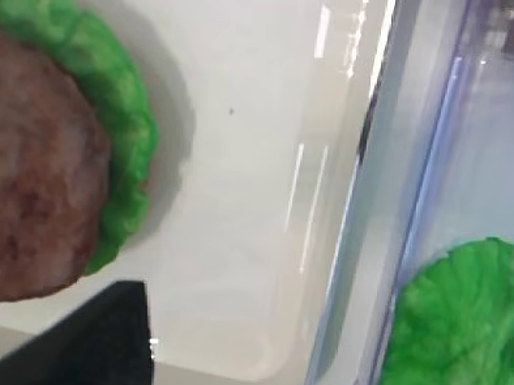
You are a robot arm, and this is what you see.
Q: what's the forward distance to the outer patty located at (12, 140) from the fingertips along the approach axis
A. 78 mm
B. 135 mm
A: A
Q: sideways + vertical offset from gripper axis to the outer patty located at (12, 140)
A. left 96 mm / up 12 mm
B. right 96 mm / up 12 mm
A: A
